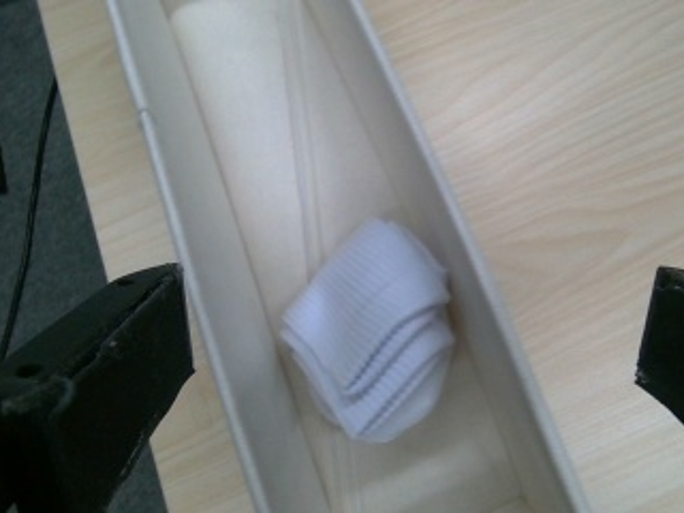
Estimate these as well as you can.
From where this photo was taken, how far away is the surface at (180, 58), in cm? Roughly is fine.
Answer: The surface at (180, 58) sits about 31cm away.
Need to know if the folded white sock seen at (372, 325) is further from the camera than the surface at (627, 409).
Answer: no
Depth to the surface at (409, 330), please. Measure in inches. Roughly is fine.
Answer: 8in or so.
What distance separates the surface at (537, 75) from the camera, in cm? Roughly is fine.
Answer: About 30cm from the camera.
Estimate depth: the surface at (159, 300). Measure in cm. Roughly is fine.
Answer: Roughly 8cm.
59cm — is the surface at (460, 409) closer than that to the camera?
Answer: yes
